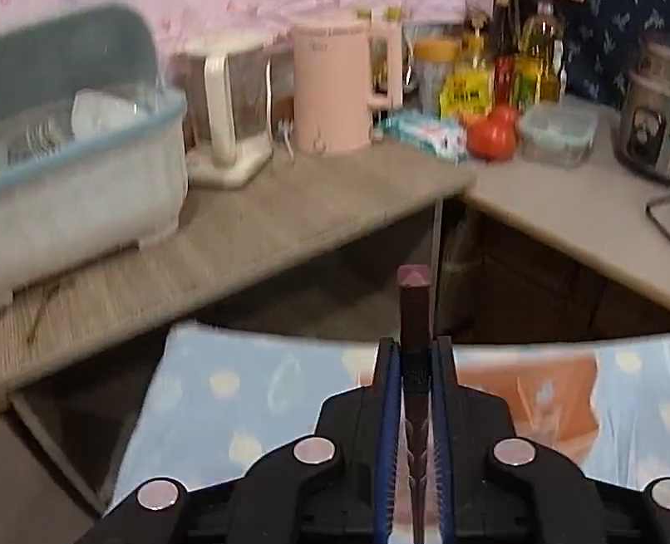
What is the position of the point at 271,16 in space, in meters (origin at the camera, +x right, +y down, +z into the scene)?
(-0.132, -0.470, 0.867)

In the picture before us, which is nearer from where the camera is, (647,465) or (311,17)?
(647,465)

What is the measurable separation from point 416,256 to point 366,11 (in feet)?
1.723

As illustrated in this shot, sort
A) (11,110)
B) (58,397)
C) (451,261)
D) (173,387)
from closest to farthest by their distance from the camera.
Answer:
(173,387), (11,110), (58,397), (451,261)

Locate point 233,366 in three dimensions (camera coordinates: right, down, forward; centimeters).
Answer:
(-11.6, 10.7, 56.4)

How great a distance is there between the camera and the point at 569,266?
85.1 centimetres

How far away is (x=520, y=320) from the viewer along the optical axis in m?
1.014

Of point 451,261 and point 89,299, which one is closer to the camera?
point 89,299

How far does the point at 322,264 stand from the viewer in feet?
3.945

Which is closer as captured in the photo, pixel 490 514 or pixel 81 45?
pixel 490 514

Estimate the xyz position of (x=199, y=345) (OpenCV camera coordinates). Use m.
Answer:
(-0.161, 0.087, 0.585)

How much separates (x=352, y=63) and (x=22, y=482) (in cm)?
85.7

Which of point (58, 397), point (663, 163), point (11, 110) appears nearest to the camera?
point (11, 110)

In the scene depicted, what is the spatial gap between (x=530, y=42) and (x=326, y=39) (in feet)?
1.591

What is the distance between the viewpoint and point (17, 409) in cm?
56.7

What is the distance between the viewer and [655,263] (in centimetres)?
63.1

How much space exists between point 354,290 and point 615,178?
1.968 ft

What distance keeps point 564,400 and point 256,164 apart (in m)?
0.622

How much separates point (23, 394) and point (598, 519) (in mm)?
699

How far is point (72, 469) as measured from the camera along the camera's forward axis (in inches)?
26.28

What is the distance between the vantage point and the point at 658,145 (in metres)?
0.768

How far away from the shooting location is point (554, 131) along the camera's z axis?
0.863m

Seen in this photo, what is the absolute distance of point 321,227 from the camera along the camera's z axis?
704mm
